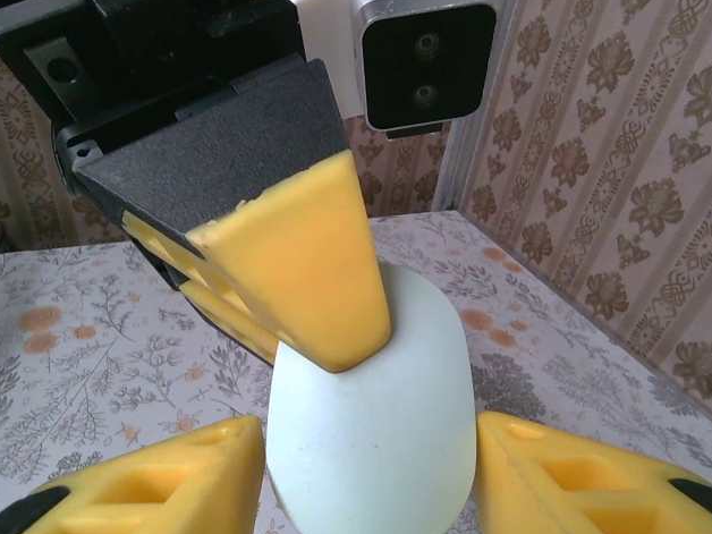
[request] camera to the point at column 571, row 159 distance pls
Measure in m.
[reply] 0.63 m
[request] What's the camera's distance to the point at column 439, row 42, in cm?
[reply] 13 cm
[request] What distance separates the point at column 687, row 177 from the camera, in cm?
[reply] 50 cm
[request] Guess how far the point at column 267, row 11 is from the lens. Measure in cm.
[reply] 11 cm
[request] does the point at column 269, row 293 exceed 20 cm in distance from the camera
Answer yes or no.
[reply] no
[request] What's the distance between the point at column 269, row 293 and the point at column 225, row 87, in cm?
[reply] 5 cm
